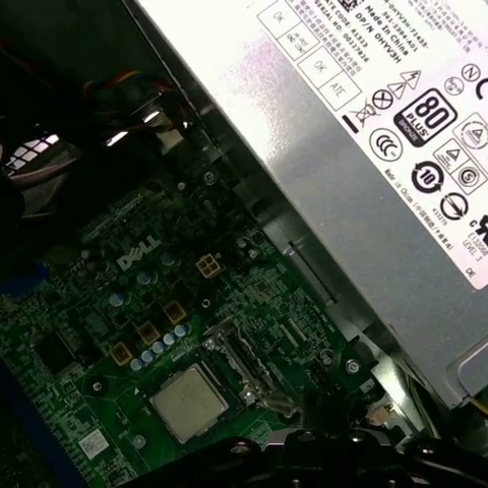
How far back from the lens is the cpu?
About 0.214 m

How far back from the lens is the grey box?
About 0.085 m

is the cpu thinner than 0.01 m across
(Y/N)
N

distance the grey box near (403, 173) and the cpu near (188, 403)
About 0.181 m

